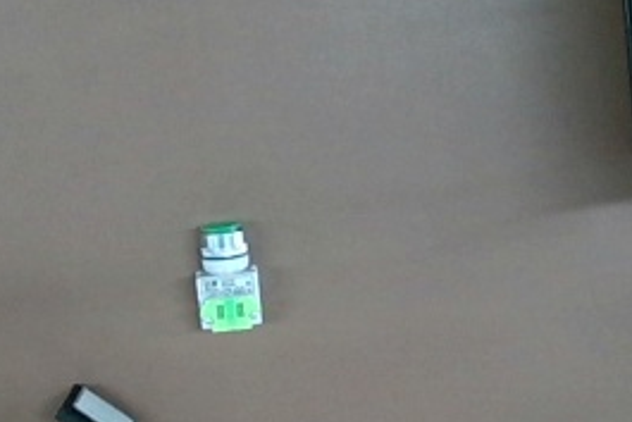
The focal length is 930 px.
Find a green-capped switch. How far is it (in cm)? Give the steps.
Location: (227, 284)
Edge pixels: (222, 225), (231, 330)
Span in the image = sqrt((231 - 222)^2 + (330 - 225)^2) = 105 px
Actual span: about 6.3 cm
Depth = focal length * actual span / span in the image = 930 * 6.3 / 105 = 55.8 cm
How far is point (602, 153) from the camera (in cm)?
56.7
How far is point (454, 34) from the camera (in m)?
0.553
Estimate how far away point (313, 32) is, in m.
0.552
